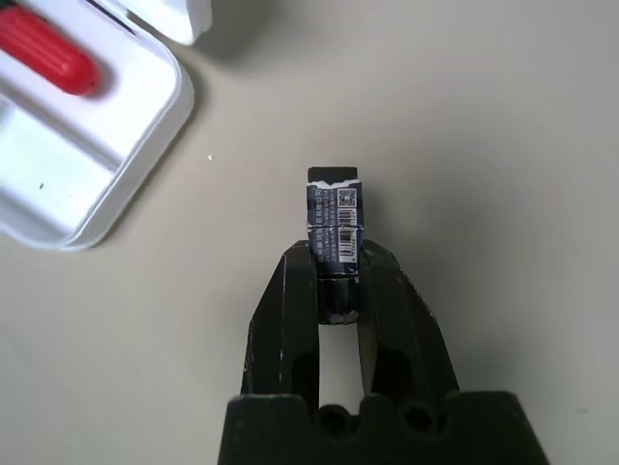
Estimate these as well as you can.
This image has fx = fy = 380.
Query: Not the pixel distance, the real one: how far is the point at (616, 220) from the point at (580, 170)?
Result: 2.6 centimeters.
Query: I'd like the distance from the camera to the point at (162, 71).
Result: 14.8 centimeters.
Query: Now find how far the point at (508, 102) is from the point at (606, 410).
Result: 13.4 centimeters.
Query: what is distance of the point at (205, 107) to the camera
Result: 15.3 centimeters.
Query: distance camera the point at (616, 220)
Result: 15.8 centimeters.
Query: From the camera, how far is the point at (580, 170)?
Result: 15.8 centimeters.
